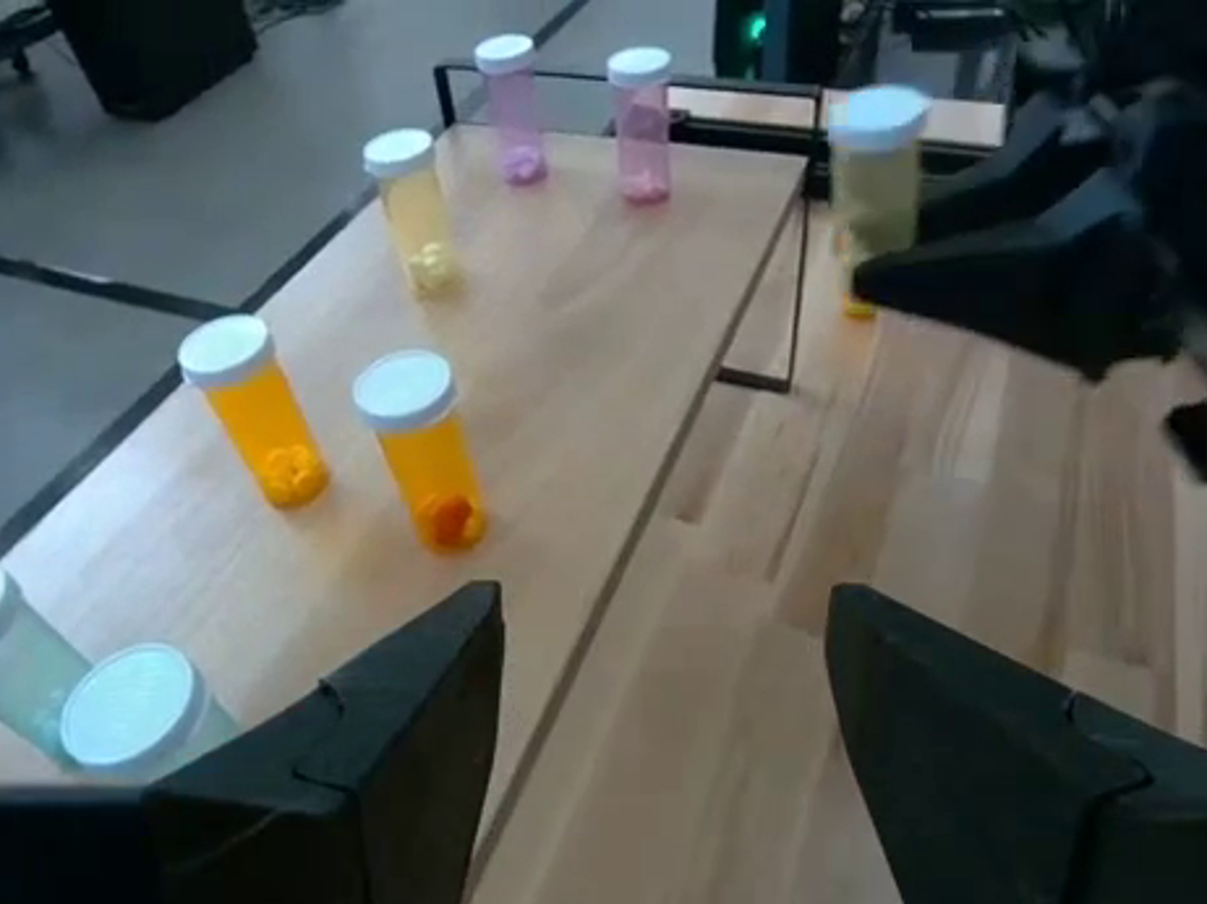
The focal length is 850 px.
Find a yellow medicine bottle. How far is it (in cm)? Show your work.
Pixel: (398, 155)
Endpoints: (393, 131), (429, 297)
Span in pixels = √((429 - 393)² + (297 - 131)²) = 170 px
Actual span ≈ 6.5 cm
Distance = focal length × actual span / span in pixels = 850 × 6.5 / 170 = 32.5 cm
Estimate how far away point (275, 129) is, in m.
2.72
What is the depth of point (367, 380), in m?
0.23
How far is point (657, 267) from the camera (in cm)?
35.0
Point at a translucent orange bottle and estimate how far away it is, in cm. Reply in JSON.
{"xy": [228, 364], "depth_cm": 23.8}
